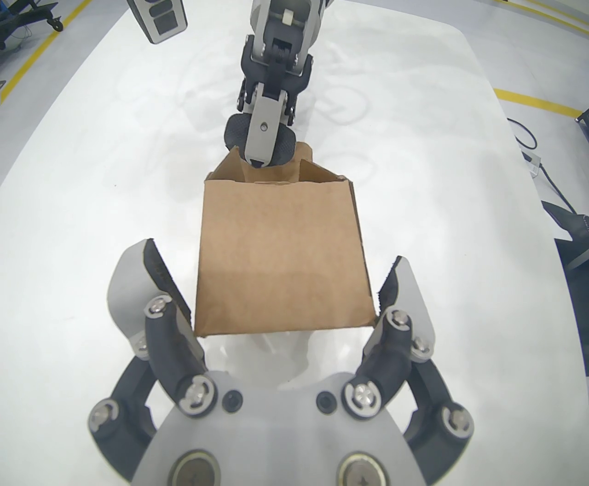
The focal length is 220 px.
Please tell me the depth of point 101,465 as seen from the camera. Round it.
approx. 5 in
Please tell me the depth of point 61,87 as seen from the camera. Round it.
approx. 45 in
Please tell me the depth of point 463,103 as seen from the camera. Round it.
approx. 11 in
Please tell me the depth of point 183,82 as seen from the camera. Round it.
approx. 10 in
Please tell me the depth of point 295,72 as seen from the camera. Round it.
approx. 6 in
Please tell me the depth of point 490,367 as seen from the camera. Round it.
approx. 7 in
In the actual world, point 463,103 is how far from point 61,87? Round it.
approx. 75 in
